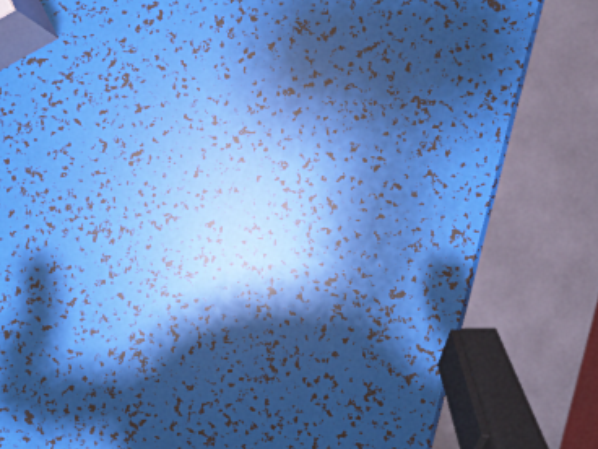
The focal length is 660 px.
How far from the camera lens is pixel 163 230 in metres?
0.197

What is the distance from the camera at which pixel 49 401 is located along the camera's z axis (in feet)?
0.651

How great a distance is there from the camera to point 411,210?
19.7 centimetres

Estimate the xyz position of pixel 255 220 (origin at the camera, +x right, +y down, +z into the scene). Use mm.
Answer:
(-13, -1, 197)

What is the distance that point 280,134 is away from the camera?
0.196m

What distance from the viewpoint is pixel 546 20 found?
2.892ft

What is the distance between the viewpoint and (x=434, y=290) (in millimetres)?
198

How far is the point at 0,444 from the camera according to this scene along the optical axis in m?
0.199

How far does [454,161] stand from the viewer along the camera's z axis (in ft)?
0.644

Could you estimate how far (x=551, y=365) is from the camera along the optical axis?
35.39 inches
